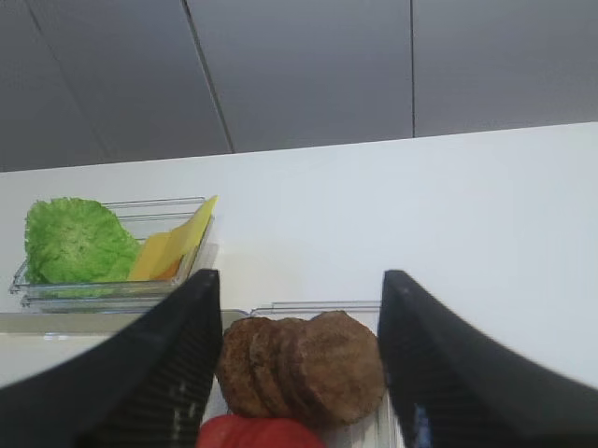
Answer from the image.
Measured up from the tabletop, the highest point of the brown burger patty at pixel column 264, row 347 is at 6.7 centimeters.
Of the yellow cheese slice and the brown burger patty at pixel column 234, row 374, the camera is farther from the yellow cheese slice.
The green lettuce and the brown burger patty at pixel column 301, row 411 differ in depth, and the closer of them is the brown burger patty.
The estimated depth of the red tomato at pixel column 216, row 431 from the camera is 33.6 centimeters.
